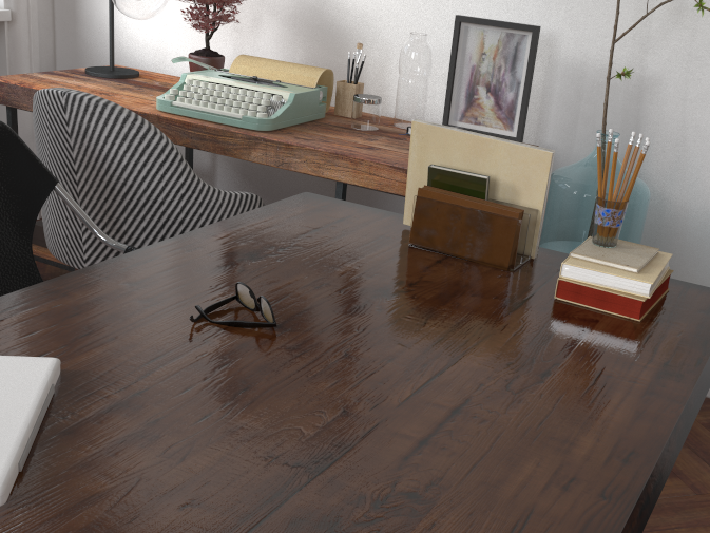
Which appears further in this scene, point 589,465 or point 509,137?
point 509,137

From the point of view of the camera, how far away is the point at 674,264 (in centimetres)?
309

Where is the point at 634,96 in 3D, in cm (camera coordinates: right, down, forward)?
(90, -55, 302)

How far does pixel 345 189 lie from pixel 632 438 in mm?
1693

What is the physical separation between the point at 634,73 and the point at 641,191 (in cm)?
46

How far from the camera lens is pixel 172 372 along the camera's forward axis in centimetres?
128

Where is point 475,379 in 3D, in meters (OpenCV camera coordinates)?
(0.17, 0.16, 1.34)

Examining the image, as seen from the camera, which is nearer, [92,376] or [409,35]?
[92,376]

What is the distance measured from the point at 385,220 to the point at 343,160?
0.66 metres

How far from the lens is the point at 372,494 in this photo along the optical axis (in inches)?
40.8

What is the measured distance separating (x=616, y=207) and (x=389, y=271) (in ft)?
1.42

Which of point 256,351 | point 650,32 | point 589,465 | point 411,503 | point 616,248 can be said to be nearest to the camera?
point 411,503

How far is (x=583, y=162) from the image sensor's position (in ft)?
9.29

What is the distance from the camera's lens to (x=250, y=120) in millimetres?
2854

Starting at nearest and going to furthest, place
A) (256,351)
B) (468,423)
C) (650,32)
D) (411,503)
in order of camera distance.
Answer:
1. (411,503)
2. (468,423)
3. (256,351)
4. (650,32)

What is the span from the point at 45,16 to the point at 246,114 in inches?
65.4

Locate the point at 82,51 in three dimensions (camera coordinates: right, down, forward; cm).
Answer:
(-117, -92, 410)

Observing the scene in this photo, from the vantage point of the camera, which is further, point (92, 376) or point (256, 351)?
point (256, 351)

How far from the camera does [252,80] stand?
3.20 metres

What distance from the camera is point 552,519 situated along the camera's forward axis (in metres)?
1.02

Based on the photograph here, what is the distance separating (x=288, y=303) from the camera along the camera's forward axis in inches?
61.3

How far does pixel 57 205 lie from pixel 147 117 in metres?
0.52

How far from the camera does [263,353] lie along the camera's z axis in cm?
137
